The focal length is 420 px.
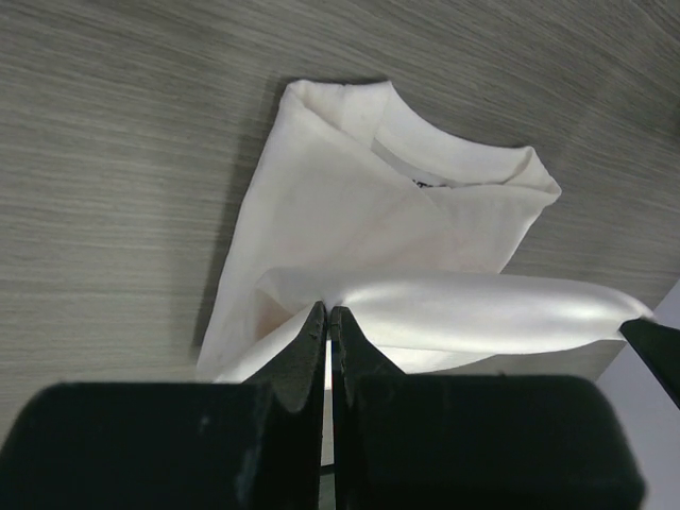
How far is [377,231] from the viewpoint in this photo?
0.305 metres

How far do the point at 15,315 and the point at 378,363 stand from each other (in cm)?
24.7

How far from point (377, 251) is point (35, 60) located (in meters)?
0.225

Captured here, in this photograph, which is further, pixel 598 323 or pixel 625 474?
pixel 598 323

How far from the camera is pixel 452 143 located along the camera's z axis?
295mm

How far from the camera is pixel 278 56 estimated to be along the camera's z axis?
0.723ft

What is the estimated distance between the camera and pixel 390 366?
3.33 inches

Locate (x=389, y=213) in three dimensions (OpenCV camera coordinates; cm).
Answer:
(3.5, -3.2, 30.1)

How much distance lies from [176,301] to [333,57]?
0.593 ft

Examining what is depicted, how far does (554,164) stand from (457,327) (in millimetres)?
225

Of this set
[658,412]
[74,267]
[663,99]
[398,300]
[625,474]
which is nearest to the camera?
[625,474]

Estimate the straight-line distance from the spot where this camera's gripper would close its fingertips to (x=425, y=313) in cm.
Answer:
6.2

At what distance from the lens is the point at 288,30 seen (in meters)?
0.215

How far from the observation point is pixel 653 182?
1.408 feet

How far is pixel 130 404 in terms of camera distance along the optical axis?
3.2 centimetres

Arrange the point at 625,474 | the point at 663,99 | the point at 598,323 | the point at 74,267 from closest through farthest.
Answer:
1. the point at 625,474
2. the point at 74,267
3. the point at 598,323
4. the point at 663,99

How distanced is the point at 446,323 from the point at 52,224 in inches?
8.32

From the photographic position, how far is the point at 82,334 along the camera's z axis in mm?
261

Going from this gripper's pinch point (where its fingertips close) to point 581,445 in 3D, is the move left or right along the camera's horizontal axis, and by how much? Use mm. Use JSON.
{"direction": "right", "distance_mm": 21}

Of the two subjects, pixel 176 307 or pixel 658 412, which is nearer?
pixel 176 307

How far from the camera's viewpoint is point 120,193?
22.6 centimetres

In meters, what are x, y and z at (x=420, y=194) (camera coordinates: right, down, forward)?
(0.057, -0.045, 0.302)

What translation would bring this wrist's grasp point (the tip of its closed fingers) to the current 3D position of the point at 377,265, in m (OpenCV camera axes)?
(0.031, -0.012, 0.171)

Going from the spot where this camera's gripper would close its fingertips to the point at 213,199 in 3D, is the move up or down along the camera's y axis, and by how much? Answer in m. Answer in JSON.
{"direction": "up", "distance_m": 0.053}

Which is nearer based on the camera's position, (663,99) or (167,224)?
(167,224)

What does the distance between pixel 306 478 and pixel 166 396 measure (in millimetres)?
39

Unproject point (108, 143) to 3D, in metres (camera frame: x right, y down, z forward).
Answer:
(-0.118, -0.058, 0.210)
